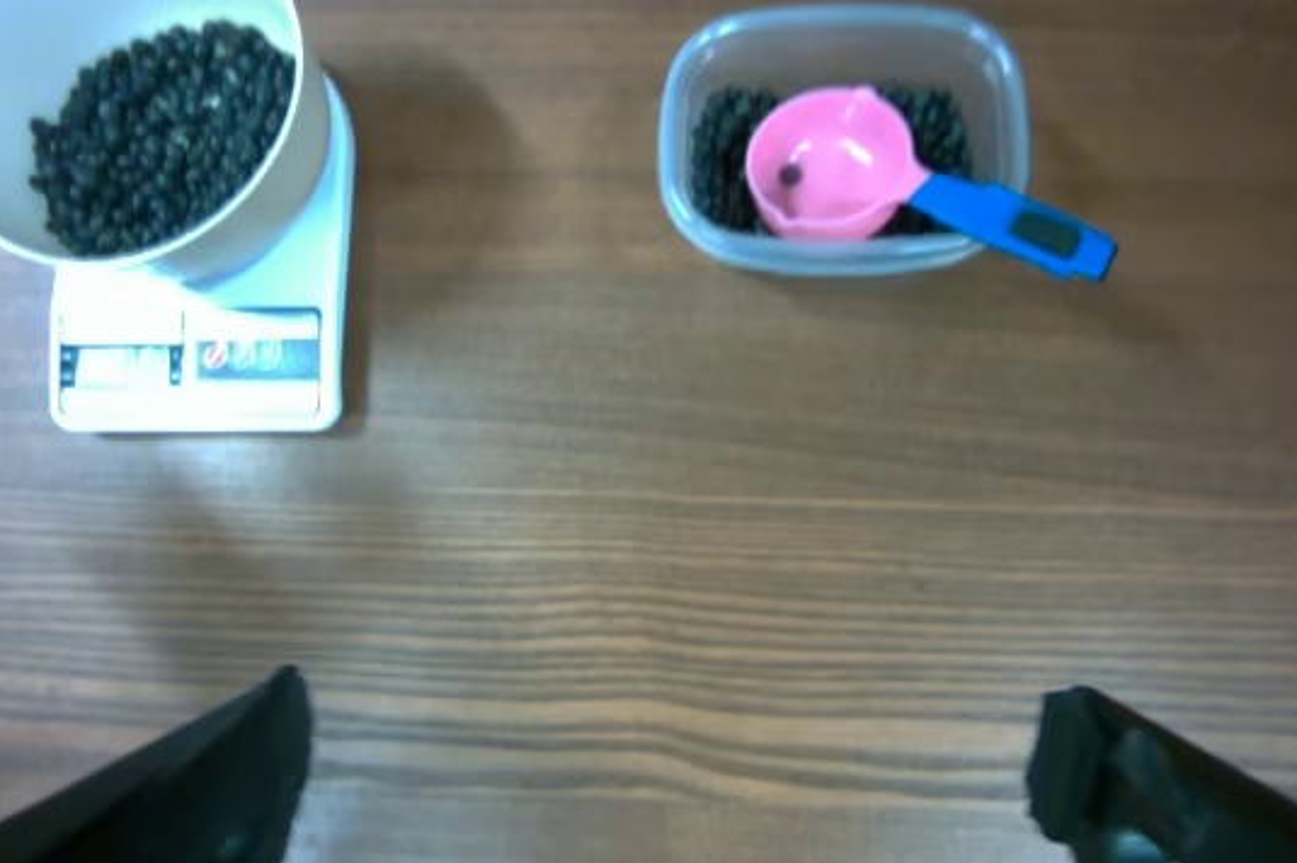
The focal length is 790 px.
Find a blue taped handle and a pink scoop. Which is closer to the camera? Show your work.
Blue taped handle: pixel (978, 207), depth ≈ 32.6 cm
Pink scoop: pixel (832, 141), depth ≈ 38.0 cm
Comparison: 32.6 < 38.0
Closer to the camera: blue taped handle
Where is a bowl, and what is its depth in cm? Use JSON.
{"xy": [791, 49], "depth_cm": 36.6}
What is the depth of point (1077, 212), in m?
0.410
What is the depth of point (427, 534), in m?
0.404
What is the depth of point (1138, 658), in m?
0.379
